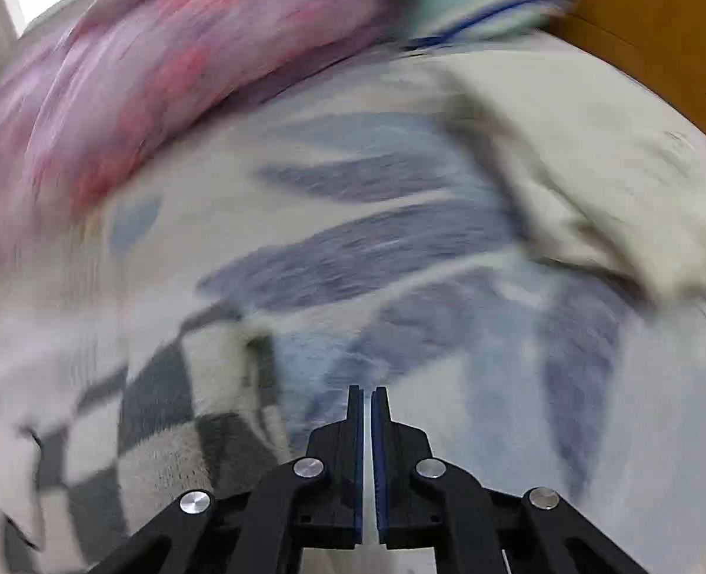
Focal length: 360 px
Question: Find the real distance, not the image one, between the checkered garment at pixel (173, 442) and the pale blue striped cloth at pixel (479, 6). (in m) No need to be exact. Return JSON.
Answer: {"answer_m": 0.64}

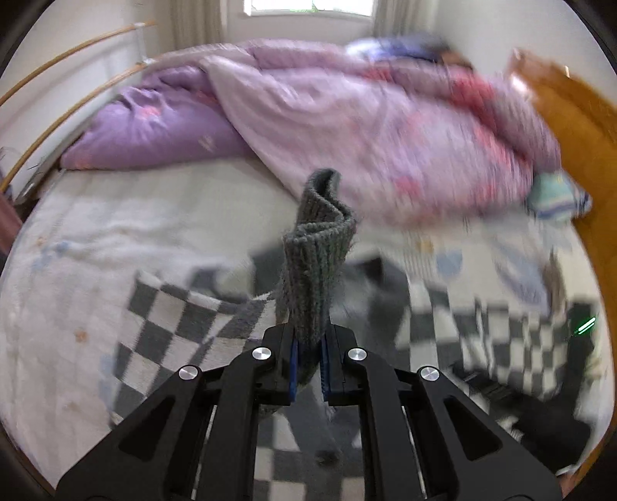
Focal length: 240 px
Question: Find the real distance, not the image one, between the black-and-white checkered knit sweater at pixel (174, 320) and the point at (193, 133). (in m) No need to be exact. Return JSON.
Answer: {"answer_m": 0.40}

